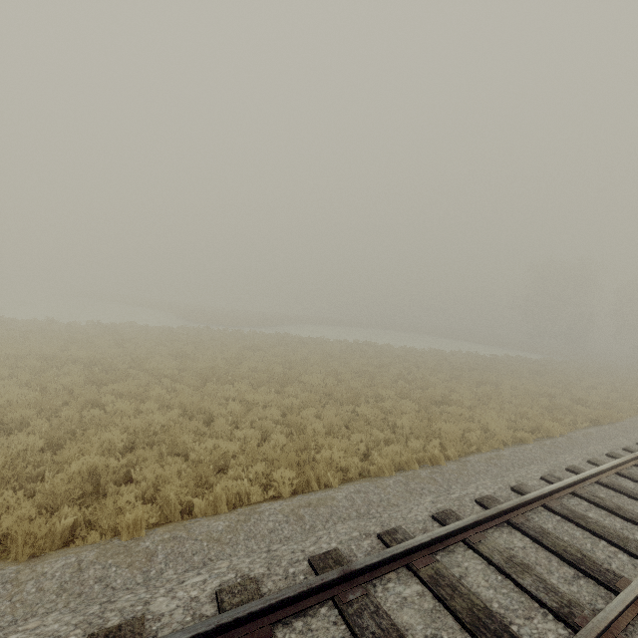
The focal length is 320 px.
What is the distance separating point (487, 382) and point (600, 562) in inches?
554

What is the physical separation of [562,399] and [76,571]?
19330 mm

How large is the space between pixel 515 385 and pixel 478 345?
32.3m

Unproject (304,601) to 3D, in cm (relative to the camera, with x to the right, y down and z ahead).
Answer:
(-15, 287, 324)

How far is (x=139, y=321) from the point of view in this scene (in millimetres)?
31844

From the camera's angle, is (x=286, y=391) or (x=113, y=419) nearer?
(x=113, y=419)

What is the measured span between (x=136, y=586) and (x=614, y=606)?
514cm

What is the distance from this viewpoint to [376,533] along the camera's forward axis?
4.45 m

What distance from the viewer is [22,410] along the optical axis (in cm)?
731

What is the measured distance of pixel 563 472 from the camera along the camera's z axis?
6.98m

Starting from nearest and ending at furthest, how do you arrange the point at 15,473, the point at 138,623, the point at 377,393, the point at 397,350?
the point at 138,623
the point at 15,473
the point at 377,393
the point at 397,350

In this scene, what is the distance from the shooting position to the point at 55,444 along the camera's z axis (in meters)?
6.96

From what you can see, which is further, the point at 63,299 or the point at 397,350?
the point at 63,299

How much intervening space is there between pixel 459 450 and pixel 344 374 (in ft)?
23.6

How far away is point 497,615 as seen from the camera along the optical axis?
335 centimetres

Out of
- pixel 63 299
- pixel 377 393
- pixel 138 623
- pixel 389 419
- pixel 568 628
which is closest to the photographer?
pixel 138 623

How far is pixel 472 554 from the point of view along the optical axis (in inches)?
167

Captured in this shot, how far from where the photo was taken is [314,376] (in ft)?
46.2

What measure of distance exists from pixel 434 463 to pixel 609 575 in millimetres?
3380

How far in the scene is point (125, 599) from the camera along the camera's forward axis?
3186 millimetres

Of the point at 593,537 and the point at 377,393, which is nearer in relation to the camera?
the point at 593,537
